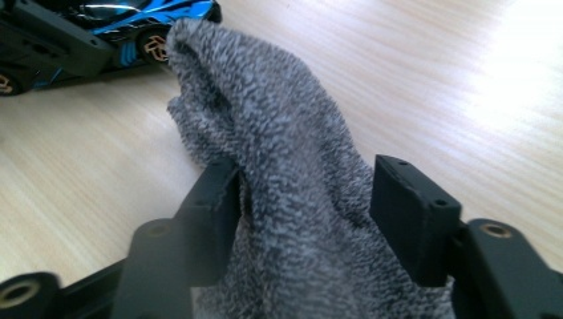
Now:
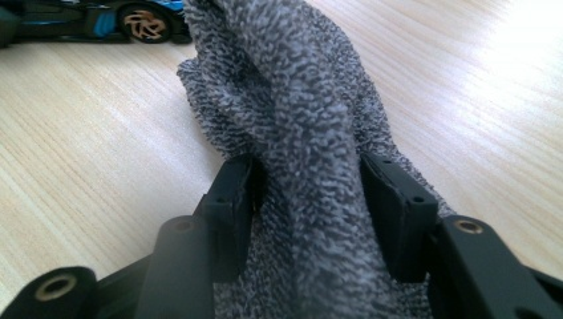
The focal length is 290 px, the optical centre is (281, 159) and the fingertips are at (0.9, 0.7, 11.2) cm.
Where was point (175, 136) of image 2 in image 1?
[169, 160]
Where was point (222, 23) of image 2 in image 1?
[197, 62]
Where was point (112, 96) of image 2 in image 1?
[116, 130]
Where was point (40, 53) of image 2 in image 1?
[59, 98]
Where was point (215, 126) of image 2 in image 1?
[198, 147]
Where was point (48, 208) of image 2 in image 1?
[64, 226]
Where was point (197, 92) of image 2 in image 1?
[182, 121]
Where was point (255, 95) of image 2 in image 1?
[226, 117]
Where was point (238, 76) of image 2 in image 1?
[213, 103]
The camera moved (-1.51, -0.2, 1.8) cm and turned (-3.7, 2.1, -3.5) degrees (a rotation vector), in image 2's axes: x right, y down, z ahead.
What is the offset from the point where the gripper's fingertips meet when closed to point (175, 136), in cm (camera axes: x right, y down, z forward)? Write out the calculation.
Same point in image 1: (169, 160)
Lens distortion: small
Corrected for the turn = (169, 160) rotated by (3.7, -2.1, 3.5) degrees = (157, 134)
Parallax in x = 157 - 175 = -18 px
Pixels from centre = 157 - 281 = -124 px
Depth = (focal length * move right - pixels from centre * move ahead) / parallax = (290 * (-1.51) - (-124) * 1.8) / (-18) = (-437.9 - (-223.2)) / (-18) = -214.7 / (-18) = 11.9 cm
Right of the camera = (x - centre x) * depth / focal length = (175 - 281) * 11.9 / 290 = -4.3 cm
Down from the camera = (y - centre y) * depth / focal length = (136 - 159) * 11.9 / 290 = -0.9 cm
From the fingertips = (right, down, depth) - fingertips = (-4.3, -0.9, 11.9) - (0.9, 0.7, 11.2) = (-5.2, -1.6, 0.7) cm
If I closed now, would that point be between the fingertips? no
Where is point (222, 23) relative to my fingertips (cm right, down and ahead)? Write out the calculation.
Same point in image 1: (197, 62)
Lens distortion: small
Corrected for the turn = (197, 62) rotated by (3.7, -2.1, 3.5) degrees = (190, 34)
Parallax in x = 190 - 222 = -32 px
Pixels from centre = 190 - 281 = -91 px
Depth = (focal length * move right - pixels from centre * move ahead) / parallax = (290 * (-1.51) - (-91) * 1.8) / (-32) = (-437.9 - (-163.8)) / (-32) = -274.1 / (-32) = 8.6 cm
Right of the camera = (x - centre x) * depth / focal length = (222 - 281) * 8.6 / 290 = -1.7 cm
Down from the camera = (y - centre y) * depth / focal length = (23 - 159) * 8.6 / 290 = -4.0 cm
From the fingertips = (right, down, depth) - fingertips = (-1.7, -4.0, 8.6) - (0.9, 0.7, 11.2) = (-2.6, -4.7, -2.6) cm
If I closed now, would that point be between the fingertips? no
